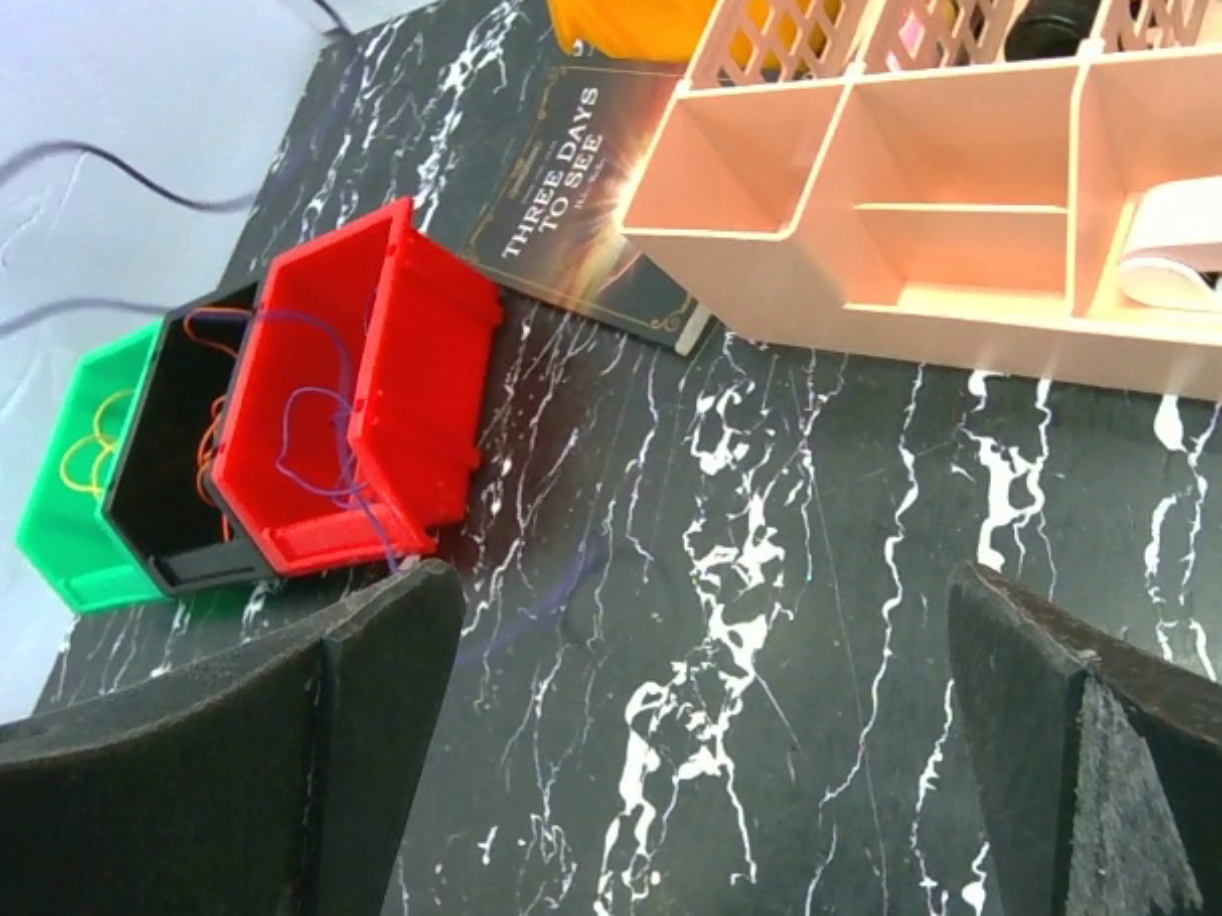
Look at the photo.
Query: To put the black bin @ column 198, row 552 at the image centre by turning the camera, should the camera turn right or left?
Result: Left.
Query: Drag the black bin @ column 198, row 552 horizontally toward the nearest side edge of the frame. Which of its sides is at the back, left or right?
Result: Right.
